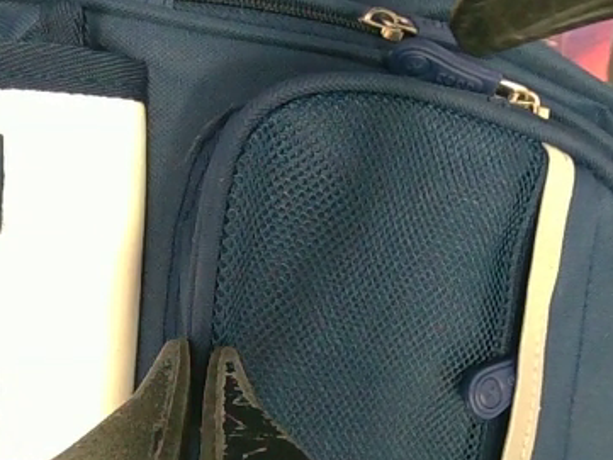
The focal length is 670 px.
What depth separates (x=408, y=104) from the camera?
0.18 meters

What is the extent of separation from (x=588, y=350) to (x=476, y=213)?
59 mm

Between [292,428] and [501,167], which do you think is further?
[501,167]

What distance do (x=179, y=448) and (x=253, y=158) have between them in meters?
0.09

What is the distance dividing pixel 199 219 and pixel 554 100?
0.398 ft

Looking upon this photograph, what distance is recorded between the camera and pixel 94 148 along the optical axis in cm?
16.6

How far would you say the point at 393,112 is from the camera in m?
0.17

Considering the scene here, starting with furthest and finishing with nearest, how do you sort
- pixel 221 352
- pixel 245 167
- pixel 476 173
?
pixel 476 173
pixel 245 167
pixel 221 352

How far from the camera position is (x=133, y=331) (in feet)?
0.56

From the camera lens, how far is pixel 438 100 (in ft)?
0.59

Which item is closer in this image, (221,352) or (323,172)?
(221,352)

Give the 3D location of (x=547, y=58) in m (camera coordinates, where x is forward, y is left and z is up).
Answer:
(0.223, -0.075, 0.054)

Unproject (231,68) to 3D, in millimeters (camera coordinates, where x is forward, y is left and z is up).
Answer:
(183, 21, 44)

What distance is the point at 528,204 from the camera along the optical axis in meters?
0.19

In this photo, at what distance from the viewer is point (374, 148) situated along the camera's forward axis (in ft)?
0.56

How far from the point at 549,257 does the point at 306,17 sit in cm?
9.5

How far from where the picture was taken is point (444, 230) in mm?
178

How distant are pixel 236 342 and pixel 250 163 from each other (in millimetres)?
42

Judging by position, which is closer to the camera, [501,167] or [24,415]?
[24,415]

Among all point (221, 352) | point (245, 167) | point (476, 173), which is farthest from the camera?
point (476, 173)

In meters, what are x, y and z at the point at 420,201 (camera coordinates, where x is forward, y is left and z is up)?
(0.176, -0.029, 0.007)

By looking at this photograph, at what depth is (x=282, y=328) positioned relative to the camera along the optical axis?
15.9 cm

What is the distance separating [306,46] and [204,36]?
28 millimetres
